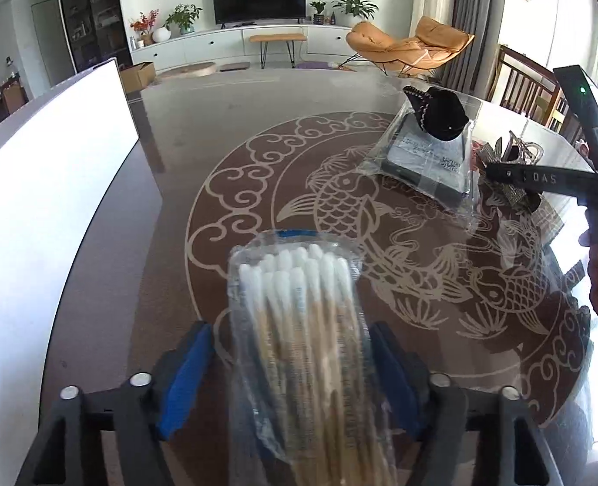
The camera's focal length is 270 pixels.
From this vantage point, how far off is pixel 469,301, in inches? 5.5
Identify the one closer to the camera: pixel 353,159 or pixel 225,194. pixel 225,194
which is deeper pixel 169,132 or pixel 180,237 pixel 169,132
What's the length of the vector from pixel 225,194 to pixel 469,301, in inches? 7.1
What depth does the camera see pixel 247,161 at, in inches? 8.5
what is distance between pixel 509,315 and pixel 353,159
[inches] 6.8
